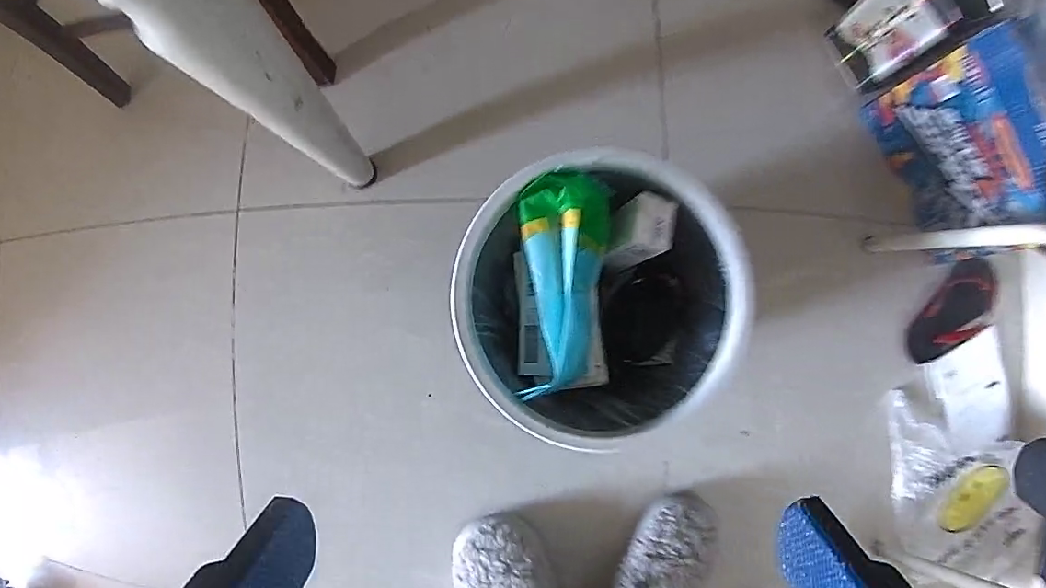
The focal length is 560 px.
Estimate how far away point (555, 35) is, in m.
0.707
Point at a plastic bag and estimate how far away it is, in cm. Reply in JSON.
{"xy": [960, 515], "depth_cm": 63.9}
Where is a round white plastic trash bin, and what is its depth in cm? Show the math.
Location: (705, 228)
Edges: (464, 362), (735, 226)
Apparent span = √((735 - 464)² + (362 - 226)²) = 303 px
True span ≈ 25.1 cm
Depth = focal length × true span / apparent span = 560 × 25.1 / 303 = 46.4 cm
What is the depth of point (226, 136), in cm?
68.8
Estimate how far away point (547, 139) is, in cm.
70.8
